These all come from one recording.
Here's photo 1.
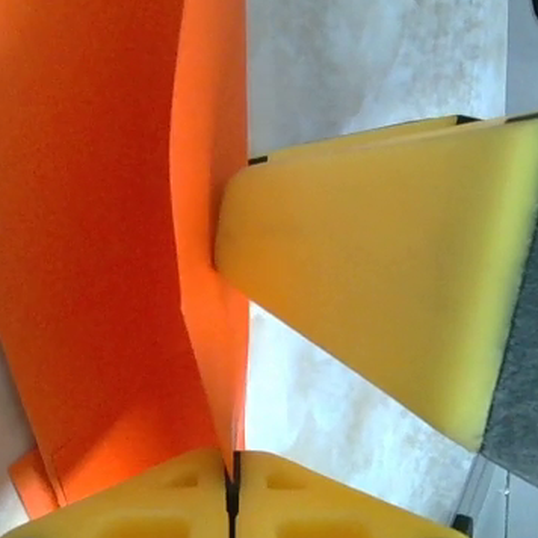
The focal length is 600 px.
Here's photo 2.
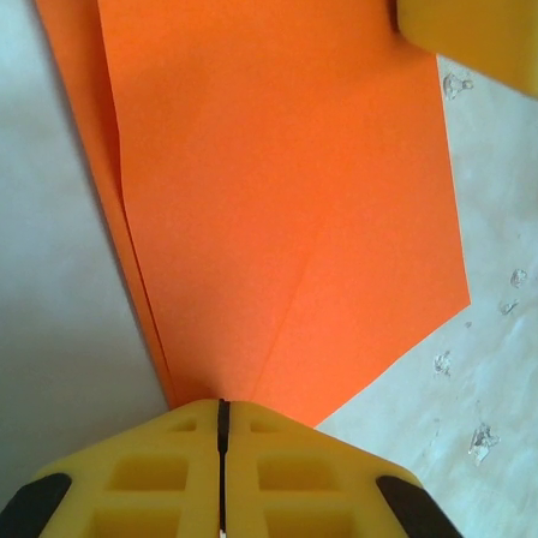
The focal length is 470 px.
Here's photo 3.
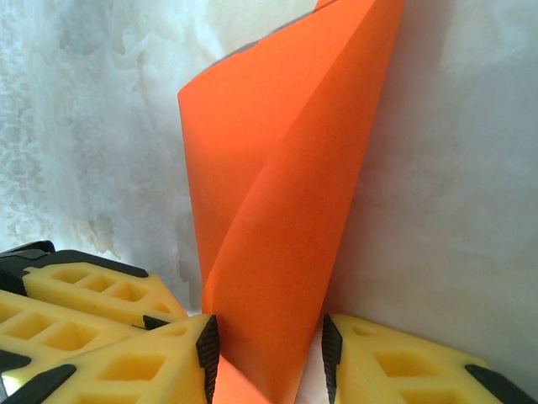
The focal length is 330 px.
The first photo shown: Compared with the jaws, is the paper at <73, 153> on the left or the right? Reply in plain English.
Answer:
Left, judging by the image.
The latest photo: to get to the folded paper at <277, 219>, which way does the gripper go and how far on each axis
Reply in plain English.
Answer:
Move the gripper 0cm to the right, 4cm up and 1cm back.
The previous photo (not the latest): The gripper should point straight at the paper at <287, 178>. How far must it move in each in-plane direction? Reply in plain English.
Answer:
I'd say 1cm to the right and 4cm up.
